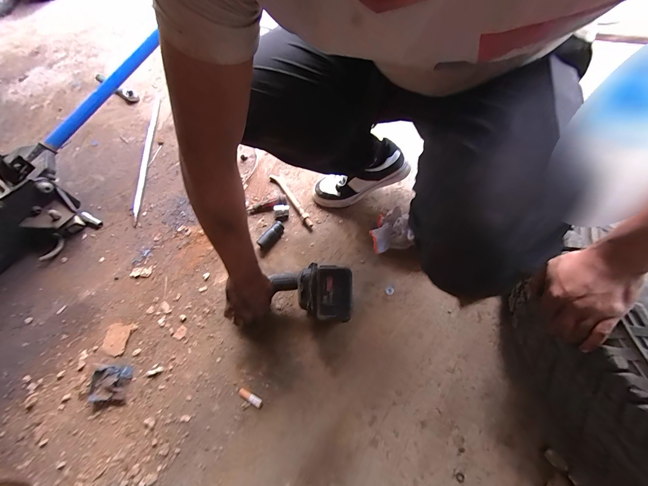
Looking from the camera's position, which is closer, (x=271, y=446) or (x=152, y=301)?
(x=271, y=446)

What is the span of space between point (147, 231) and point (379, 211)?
63.9 centimetres

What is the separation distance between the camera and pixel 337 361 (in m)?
0.575

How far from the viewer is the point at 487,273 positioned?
0.276 metres

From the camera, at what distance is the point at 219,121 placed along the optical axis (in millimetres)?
334

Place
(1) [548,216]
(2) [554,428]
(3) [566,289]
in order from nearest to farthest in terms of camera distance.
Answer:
(1) [548,216], (3) [566,289], (2) [554,428]

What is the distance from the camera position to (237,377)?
0.569 meters

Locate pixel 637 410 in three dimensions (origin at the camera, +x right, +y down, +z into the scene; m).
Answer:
(0.379, 0.202, 0.329)

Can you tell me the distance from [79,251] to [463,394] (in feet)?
3.217

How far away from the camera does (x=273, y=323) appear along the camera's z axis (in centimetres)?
62.1

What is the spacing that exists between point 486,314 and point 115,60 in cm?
166.0

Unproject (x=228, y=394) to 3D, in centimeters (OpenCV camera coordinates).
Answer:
(-19.4, 30.7, 55.4)

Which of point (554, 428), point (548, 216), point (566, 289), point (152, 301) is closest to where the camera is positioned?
point (548, 216)

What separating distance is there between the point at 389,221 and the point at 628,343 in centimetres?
44.6

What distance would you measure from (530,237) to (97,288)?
2.887 feet

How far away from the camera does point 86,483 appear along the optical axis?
487mm

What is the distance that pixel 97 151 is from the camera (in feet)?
2.973

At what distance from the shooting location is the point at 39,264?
709 millimetres

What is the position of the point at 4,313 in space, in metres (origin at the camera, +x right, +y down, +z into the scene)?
(-0.760, 0.168, 0.649)

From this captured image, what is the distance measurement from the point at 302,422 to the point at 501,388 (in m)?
0.392

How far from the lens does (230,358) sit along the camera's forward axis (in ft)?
1.927

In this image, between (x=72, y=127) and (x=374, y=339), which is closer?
(x=374, y=339)
